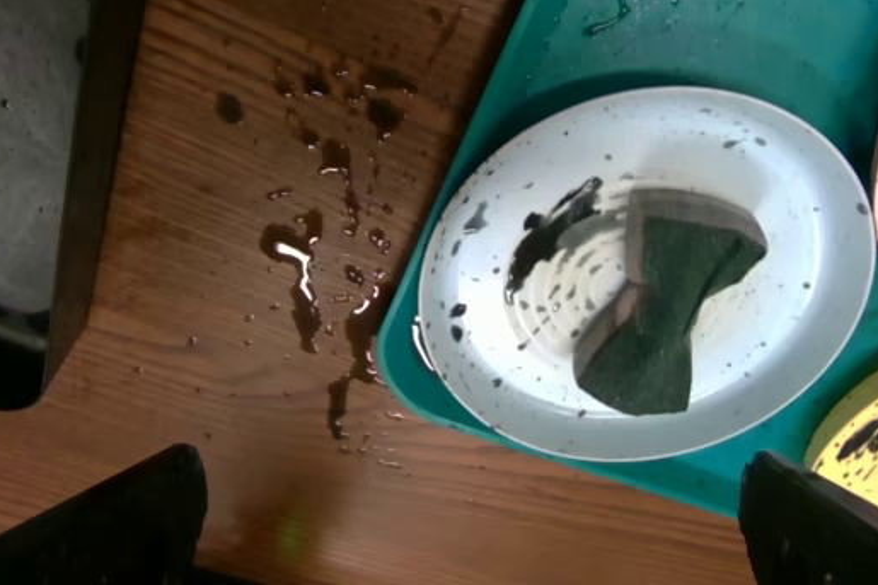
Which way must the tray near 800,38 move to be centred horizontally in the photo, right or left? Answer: Left
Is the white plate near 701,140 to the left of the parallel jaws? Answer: No
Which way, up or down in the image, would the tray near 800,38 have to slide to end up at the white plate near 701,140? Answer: Down
